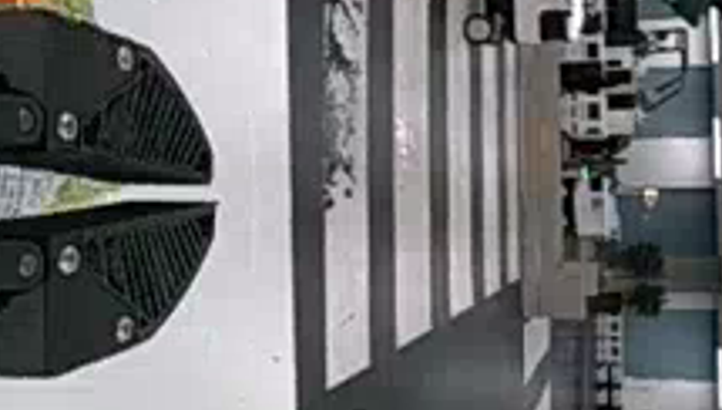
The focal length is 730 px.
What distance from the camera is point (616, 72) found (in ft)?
30.43

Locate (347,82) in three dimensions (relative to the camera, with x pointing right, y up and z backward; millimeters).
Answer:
(-41, 454, -2712)

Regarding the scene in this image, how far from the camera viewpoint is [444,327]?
3.99 m

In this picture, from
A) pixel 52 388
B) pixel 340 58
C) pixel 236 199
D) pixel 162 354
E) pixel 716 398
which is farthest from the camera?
pixel 716 398

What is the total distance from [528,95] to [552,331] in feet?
10.14

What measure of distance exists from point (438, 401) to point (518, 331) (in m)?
2.60

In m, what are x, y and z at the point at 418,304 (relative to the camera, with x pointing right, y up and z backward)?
(0.286, -0.478, -3.538)

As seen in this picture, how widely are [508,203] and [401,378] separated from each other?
2.84m

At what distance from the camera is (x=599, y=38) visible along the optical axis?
8.72 meters

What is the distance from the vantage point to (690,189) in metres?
12.43

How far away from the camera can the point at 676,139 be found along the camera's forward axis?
12.48 meters

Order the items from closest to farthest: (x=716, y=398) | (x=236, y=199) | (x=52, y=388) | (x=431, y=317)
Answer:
(x=52, y=388) < (x=236, y=199) < (x=431, y=317) < (x=716, y=398)

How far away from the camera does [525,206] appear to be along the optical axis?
6.60 meters

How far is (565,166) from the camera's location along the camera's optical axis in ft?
30.26

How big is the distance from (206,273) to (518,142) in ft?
19.81

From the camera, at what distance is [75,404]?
401 millimetres

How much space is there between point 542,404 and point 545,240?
1.79 metres

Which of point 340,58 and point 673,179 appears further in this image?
point 673,179

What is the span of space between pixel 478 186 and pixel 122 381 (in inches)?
176.58

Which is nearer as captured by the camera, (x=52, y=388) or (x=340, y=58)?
(x=52, y=388)

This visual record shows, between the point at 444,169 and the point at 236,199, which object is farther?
the point at 444,169

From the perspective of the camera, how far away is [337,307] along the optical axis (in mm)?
2633

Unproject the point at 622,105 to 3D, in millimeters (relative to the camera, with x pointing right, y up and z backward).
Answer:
(3513, 1328, -9413)
